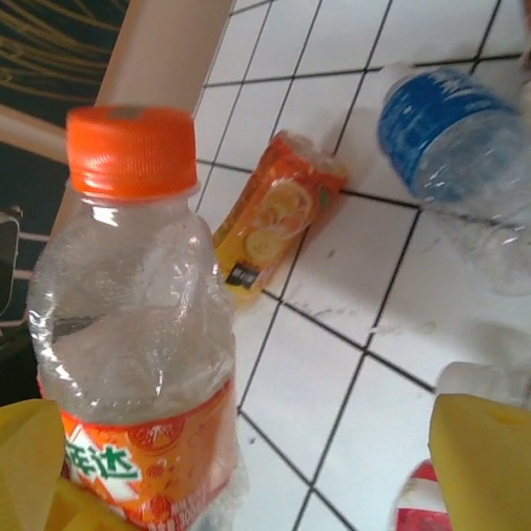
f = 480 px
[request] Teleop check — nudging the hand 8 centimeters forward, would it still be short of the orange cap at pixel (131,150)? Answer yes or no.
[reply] No.
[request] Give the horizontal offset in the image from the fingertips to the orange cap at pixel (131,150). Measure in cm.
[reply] 2.7 centimeters to the left.
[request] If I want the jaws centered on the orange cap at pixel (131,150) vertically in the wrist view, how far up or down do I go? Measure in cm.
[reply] 4.2 centimeters up.
